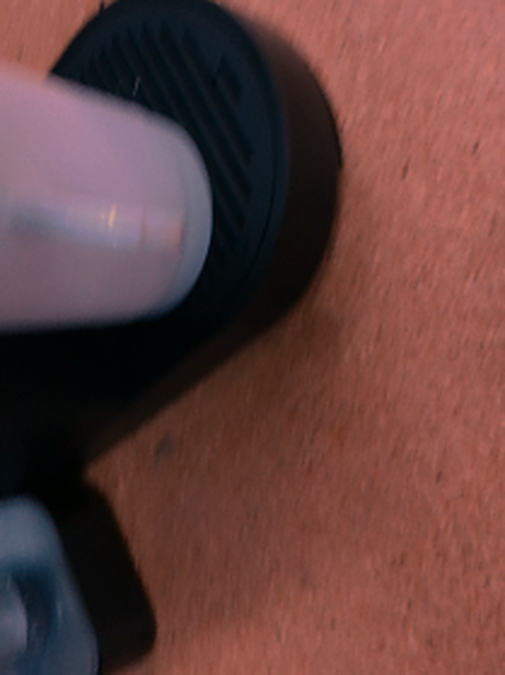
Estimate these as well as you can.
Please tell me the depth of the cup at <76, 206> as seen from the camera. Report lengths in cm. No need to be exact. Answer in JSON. {"answer_cm": 18}
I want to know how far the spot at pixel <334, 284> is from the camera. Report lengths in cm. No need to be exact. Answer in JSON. {"answer_cm": 24}
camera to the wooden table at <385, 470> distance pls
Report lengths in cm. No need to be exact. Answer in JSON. {"answer_cm": 23}
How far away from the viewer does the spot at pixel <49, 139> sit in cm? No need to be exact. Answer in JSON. {"answer_cm": 18}
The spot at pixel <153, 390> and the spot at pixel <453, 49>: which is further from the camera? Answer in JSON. {"answer": "spot at pixel <153, 390>"}
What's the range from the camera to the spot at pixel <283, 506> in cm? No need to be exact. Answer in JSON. {"answer_cm": 26}
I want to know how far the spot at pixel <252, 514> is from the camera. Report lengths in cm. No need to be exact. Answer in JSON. {"answer_cm": 26}
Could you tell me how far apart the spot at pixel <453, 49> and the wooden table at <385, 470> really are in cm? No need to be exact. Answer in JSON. {"answer_cm": 12}
